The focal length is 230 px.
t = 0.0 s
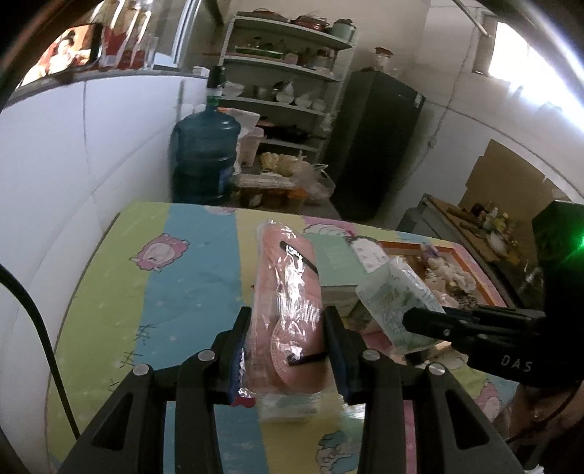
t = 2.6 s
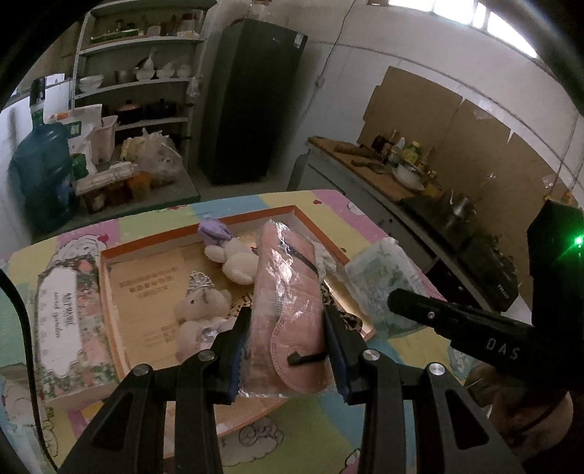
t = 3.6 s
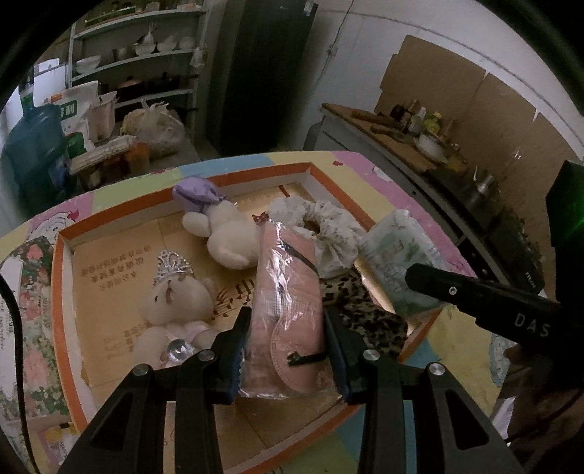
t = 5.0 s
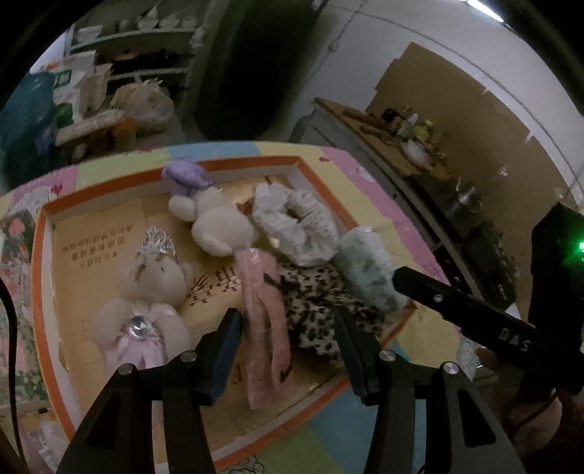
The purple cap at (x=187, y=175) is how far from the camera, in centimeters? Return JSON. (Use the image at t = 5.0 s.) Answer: {"value_cm": 14.8}
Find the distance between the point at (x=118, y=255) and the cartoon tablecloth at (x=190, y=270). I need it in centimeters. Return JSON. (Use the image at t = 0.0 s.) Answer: {"value_cm": 12.3}
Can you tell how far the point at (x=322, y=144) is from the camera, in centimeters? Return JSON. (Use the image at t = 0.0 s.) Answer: {"value_cm": 176.9}
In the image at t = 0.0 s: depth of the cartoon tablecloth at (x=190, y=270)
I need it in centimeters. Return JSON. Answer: {"value_cm": 28.1}
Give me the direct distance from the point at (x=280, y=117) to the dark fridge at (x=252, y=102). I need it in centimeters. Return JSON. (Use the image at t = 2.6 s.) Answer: {"value_cm": 31.0}
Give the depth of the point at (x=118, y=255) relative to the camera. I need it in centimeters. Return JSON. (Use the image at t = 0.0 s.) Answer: {"value_cm": 26.3}
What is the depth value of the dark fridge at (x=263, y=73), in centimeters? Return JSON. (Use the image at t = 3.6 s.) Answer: {"value_cm": 122.5}
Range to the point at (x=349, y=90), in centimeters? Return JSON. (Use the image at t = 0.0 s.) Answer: {"value_cm": 159.6}
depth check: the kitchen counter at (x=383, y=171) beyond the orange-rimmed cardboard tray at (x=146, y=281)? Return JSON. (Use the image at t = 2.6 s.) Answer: {"value": true}
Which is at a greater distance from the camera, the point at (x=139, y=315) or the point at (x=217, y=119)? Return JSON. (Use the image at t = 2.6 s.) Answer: {"value": "point at (x=217, y=119)"}
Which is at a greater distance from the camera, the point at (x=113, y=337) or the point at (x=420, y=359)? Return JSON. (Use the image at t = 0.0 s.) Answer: {"value": "point at (x=420, y=359)"}
